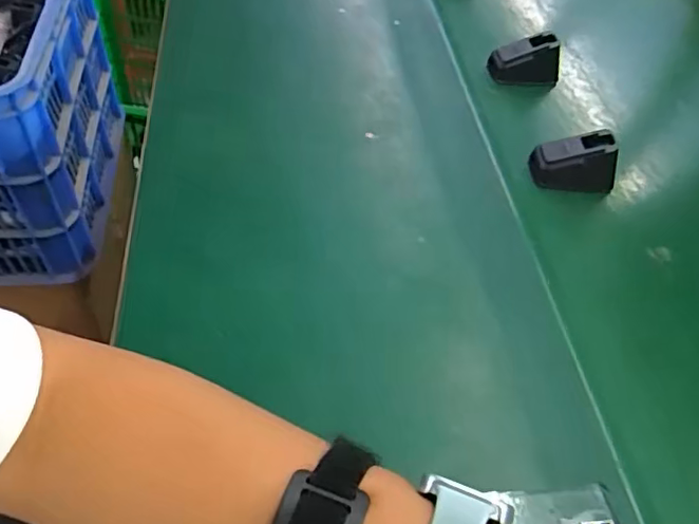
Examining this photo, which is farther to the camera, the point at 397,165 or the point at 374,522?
the point at 397,165

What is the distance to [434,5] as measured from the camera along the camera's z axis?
673mm

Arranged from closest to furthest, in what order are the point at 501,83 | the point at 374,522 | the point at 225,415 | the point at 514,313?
the point at 374,522
the point at 225,415
the point at 514,313
the point at 501,83

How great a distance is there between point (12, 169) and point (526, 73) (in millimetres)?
554

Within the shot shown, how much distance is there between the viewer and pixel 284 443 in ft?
0.888

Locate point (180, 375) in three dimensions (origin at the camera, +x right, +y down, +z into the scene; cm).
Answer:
(-8.4, 5.6, 29.4)

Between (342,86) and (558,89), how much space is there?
0.216m

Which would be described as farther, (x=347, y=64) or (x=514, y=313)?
(x=347, y=64)

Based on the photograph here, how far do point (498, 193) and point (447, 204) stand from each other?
40 mm

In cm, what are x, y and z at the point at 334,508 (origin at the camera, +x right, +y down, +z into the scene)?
(-0.6, 10.1, 24.4)

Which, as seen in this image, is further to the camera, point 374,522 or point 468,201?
point 468,201

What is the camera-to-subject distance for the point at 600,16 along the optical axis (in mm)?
1220

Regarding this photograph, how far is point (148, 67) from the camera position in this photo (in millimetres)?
1579

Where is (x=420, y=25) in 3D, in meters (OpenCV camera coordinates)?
(0.076, -0.251, 0.631)

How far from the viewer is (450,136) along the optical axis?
1.636 feet

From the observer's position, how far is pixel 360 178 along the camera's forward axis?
19.07 inches

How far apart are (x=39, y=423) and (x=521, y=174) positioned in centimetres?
40.9

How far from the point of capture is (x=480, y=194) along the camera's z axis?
45.9 centimetres

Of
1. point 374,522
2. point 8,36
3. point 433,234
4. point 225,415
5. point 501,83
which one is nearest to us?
point 374,522

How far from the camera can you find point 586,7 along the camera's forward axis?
1254 millimetres

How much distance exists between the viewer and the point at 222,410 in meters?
0.280

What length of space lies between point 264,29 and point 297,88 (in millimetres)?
126

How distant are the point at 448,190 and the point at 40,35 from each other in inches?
19.05
